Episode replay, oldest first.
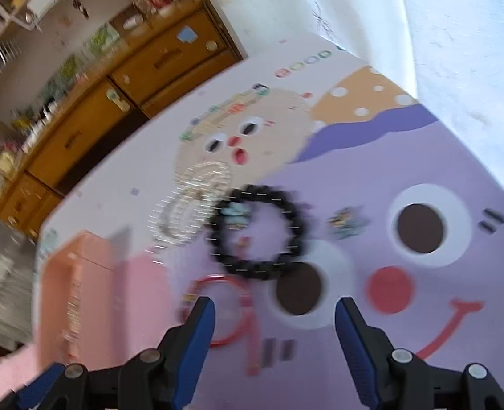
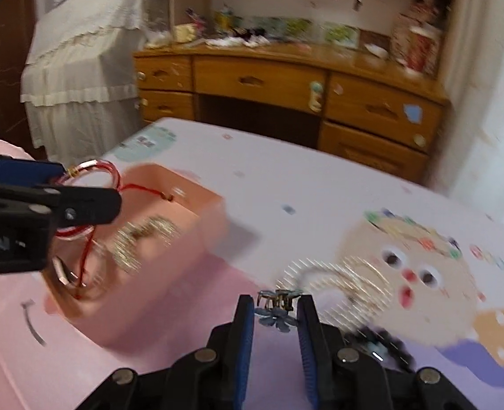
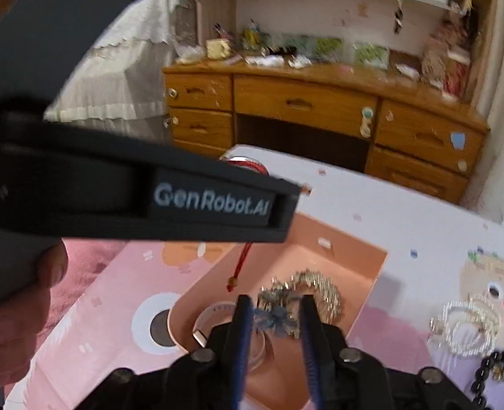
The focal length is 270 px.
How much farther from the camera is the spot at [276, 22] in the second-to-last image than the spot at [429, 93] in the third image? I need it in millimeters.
389 millimetres
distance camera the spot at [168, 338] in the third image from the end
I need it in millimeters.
86 millimetres
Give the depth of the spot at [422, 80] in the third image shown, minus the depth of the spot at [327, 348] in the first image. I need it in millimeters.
730 millimetres
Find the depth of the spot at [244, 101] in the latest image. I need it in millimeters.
905 millimetres
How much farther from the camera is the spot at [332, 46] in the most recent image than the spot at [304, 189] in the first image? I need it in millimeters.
870 millimetres
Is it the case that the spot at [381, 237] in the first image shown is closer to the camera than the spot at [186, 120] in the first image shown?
yes
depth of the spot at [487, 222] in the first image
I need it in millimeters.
146 millimetres
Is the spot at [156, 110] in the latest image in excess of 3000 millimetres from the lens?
no
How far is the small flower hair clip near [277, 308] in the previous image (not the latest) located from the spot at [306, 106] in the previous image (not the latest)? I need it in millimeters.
760 millimetres
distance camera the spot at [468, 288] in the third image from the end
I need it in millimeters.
134 millimetres
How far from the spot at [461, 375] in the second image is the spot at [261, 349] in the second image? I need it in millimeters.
184 millimetres
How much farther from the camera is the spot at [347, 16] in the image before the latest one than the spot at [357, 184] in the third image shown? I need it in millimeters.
545 millimetres
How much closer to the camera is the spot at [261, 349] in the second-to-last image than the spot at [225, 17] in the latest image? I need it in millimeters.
949 millimetres
